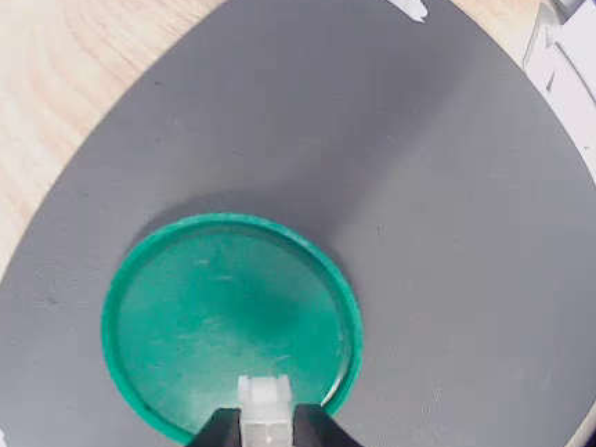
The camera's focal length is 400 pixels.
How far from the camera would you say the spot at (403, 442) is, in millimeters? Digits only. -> 124
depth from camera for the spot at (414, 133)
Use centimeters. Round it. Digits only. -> 13
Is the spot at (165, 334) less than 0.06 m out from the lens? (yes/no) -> no
